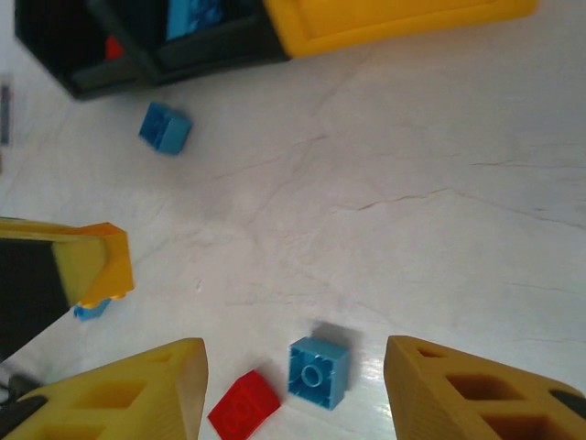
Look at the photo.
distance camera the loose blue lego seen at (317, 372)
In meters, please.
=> 0.220 meters
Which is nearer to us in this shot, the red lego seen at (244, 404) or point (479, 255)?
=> point (479, 255)
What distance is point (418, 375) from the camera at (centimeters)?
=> 7.0 centimeters
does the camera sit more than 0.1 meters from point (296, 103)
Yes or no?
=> yes
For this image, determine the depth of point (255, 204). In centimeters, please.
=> 26.3 centimeters
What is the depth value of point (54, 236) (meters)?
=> 0.186 meters
